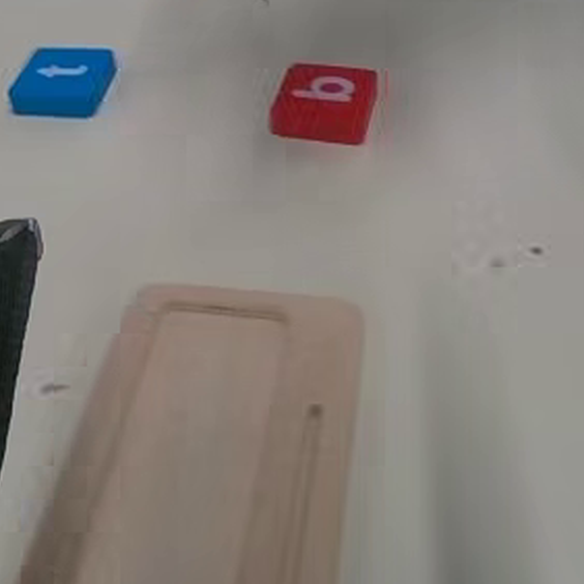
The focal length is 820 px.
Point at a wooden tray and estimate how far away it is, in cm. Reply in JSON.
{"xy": [185, 549], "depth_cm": 16.1}
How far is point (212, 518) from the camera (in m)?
0.166
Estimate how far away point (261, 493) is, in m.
0.169
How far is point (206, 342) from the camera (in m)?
0.201
